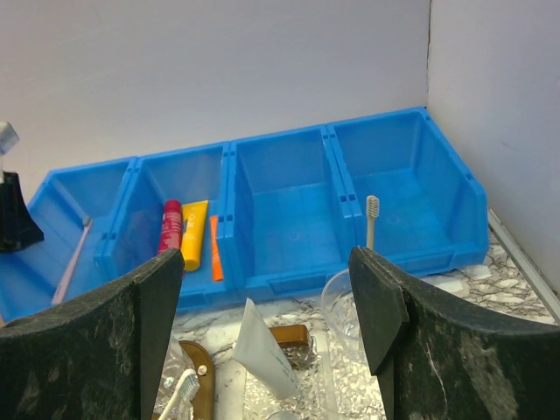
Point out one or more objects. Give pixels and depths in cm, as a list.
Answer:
- white tube (262,350): 29.0 cm
- toothbrush (372,219): 35.3 cm

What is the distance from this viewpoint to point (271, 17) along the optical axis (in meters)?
0.58

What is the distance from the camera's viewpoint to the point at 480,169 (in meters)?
0.56

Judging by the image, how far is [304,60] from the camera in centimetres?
63.4

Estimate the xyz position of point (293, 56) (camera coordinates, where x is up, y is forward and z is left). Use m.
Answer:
(0.283, 0.626, -0.022)

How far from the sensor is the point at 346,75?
2.166 feet

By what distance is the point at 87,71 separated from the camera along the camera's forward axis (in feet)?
2.00

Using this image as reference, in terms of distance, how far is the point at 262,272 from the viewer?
0.51 meters

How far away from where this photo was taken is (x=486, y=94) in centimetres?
49.5

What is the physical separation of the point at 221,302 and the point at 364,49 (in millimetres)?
509

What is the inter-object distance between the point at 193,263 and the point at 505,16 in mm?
523

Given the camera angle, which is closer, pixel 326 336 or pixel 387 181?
pixel 326 336

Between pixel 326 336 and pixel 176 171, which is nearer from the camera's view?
pixel 326 336

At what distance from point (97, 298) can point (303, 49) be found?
623 millimetres

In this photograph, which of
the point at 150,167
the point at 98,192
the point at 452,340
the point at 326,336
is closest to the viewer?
the point at 452,340

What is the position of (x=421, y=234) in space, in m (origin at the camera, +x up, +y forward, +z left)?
(-0.033, 0.492, -0.200)

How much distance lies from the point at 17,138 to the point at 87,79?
258 mm

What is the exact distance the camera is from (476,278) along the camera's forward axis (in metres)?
0.43
